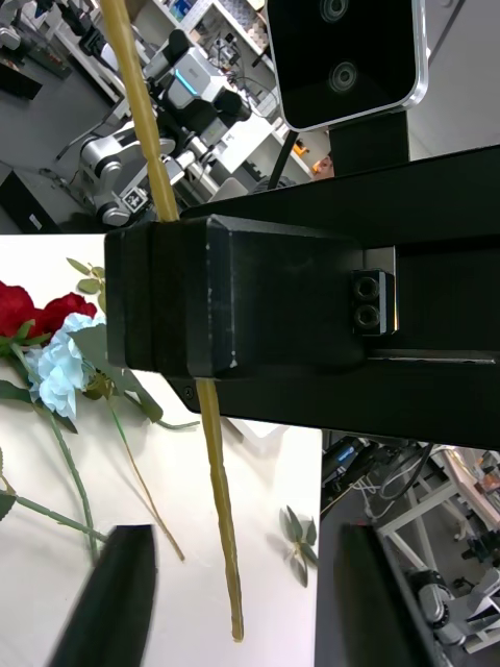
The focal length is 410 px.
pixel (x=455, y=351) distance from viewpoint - 9.4 cm
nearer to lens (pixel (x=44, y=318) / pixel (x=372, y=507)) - pixel (x=44, y=318)
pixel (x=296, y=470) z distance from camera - 83.7 cm
